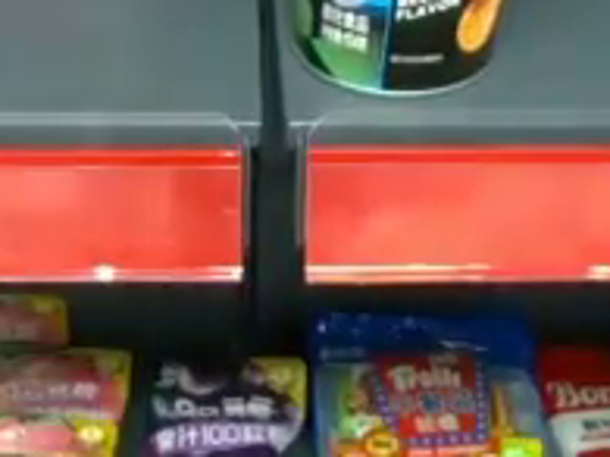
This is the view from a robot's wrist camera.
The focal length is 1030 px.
the depth at pixel (226, 389) (meters)? 0.718 m
the depth at pixel (398, 129) (meters)? 0.292 m
the depth at pixel (195, 414) (meters)? 0.703 m
the depth at pixel (101, 352) (meters)? 0.738 m
the depth at pixel (217, 308) (meters)? 0.748 m
the depth at pixel (395, 374) (meters)? 0.712 m
need distance pixel (398, 129) to pixel (226, 389)
Give it in meters. 0.457 m
